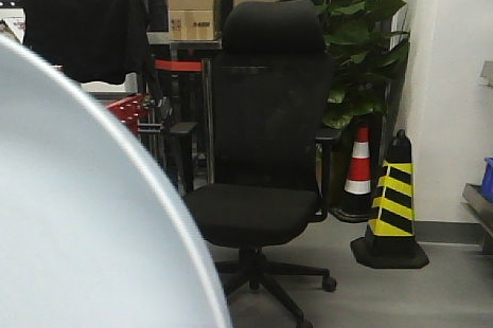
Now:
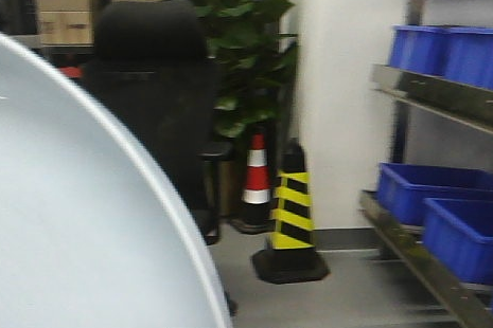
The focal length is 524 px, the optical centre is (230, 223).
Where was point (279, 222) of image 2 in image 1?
[381, 210]
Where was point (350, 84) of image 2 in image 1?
[460, 78]
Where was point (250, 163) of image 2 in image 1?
[354, 154]
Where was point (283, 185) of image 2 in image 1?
[388, 174]
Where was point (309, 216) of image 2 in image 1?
[411, 206]
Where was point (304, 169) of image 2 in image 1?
[409, 160]
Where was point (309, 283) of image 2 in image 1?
[407, 270]
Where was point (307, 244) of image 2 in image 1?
[408, 233]
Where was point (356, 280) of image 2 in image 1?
[456, 272]
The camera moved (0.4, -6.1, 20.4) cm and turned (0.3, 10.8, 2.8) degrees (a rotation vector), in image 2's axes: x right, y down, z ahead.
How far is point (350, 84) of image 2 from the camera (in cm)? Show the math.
Match in image 1: (460, 78)
Lens distortion: small
Without the rotation = (460, 78) rotated by (-0.3, -10.8, -2.8) degrees = (343, 81)
Shift in x = 343 - 350 = -7 px, too small to triangulate
Depth ≈ 234.7 cm
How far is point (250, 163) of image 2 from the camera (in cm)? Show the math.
Match in image 1: (354, 154)
Lens distortion: small
Without the rotation = (354, 154) rotated by (-0.3, -10.8, -2.8) degrees = (250, 155)
Shift in y = 155 - 163 = -8 px, too small to triangulate
Depth ≈ 279.1 cm
